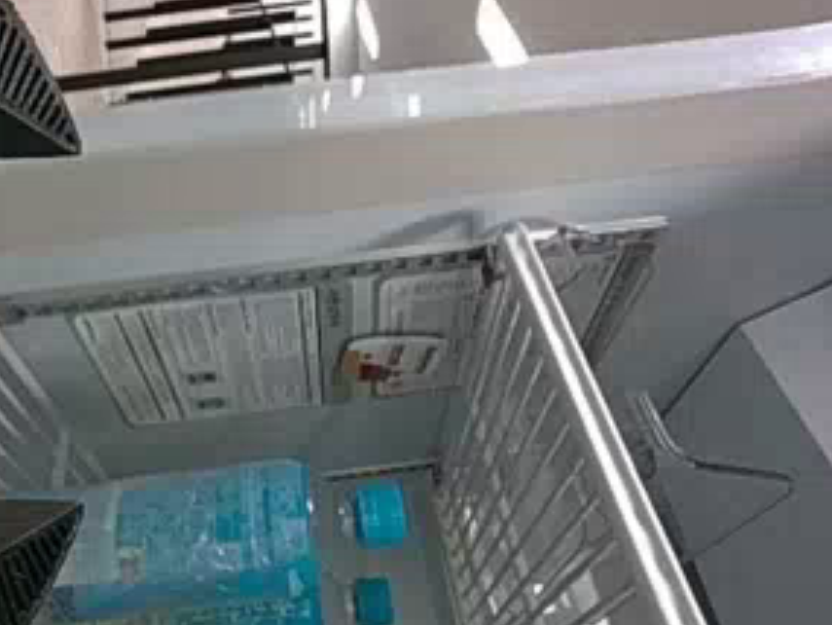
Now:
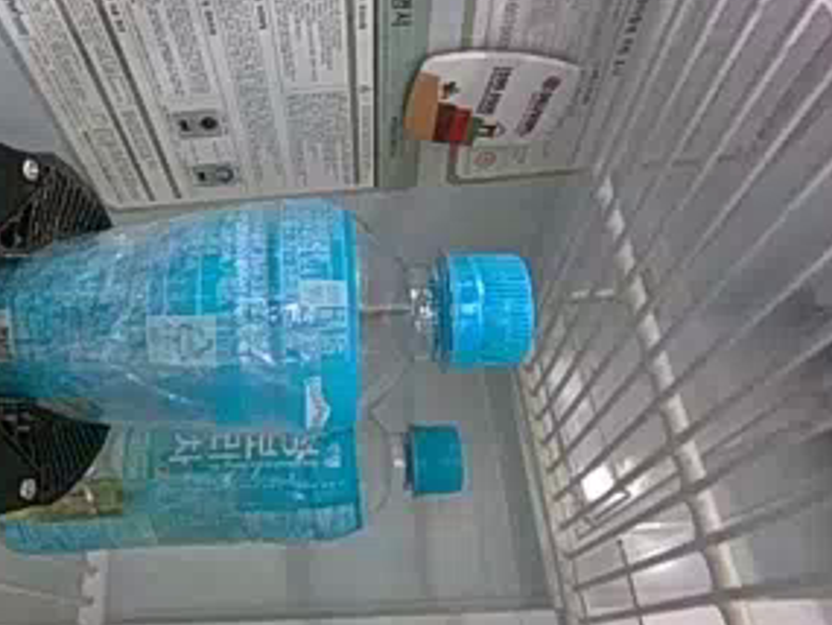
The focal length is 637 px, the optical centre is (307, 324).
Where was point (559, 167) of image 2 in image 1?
[447, 384]
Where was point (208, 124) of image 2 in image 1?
[209, 377]
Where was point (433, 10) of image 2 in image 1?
[353, 319]
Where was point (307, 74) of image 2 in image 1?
[276, 350]
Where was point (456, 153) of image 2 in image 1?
[376, 383]
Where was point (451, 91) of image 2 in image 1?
[368, 357]
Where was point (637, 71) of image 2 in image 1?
[479, 349]
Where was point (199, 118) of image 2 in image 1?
[203, 374]
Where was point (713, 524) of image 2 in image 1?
out of view
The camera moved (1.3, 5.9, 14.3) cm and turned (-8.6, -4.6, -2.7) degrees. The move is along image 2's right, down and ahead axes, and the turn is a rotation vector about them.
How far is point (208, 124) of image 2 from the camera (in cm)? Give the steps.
Same point in image 1: (209, 377)
Lens distortion: small
Corrected for the turn = (209, 377) rotated by (8.6, 4.6, 2.7) degrees = (261, 278)
Parallax in y = 278 - 124 = 154 px
Pixels from centre = 278 - 324 = -46 px
Depth = (focal length * move down - pixels from centre * move ahead) / parallax = (637 * 5.9 - (-46) * 14.3) / 154 = (3758.3 - (-657.8)) / 154 = 4416.1 / 154 = 28.7 cm
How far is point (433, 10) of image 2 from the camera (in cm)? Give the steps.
Same point in image 1: (353, 319)
Lens distortion: small
Corrected for the turn = (353, 319) rotated by (8.6, 4.6, 2.7) degrees = (408, 225)
Parallax in y = 225 - 10 = 215 px
Pixels from centre = 225 - 324 = -99 px
Depth = (focal length * move down - pixels from centre * move ahead) / parallax = (637 * 5.9 - (-99) * 14.3) / 215 = (3758.3 - (-1415.7)) / 215 = 5174 / 215 = 24.1 cm
